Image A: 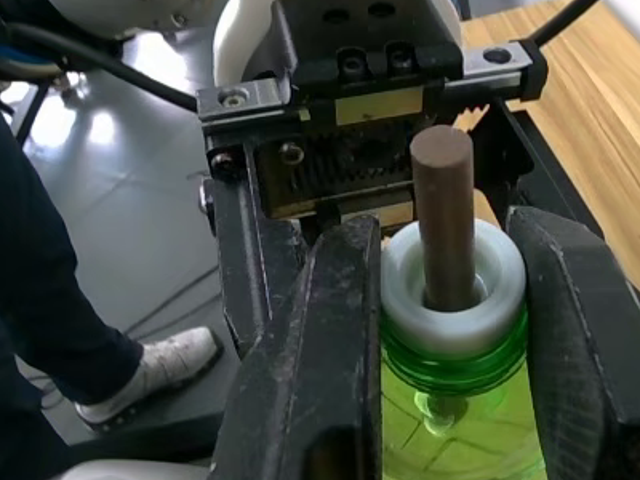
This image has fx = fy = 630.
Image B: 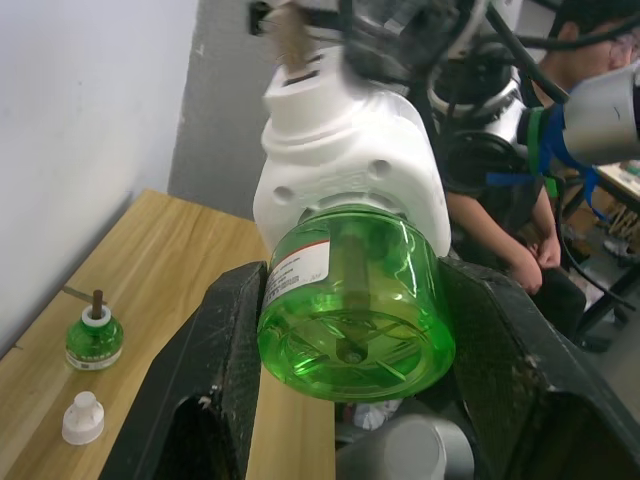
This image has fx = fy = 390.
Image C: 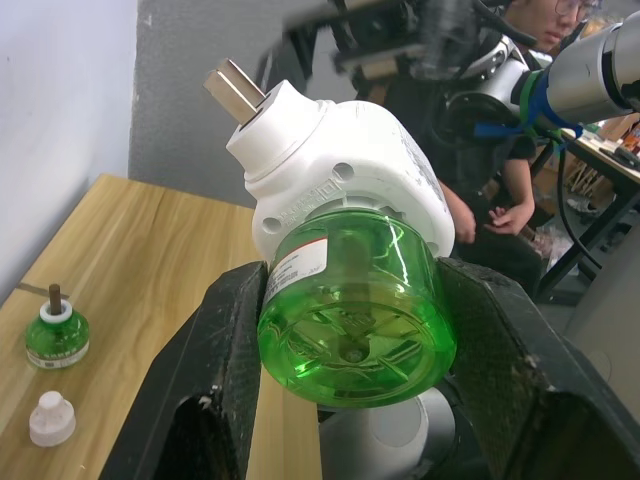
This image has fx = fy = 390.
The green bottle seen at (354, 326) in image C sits 8.0 cm from the camera.
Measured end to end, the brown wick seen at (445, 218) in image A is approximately 2.5 cm.
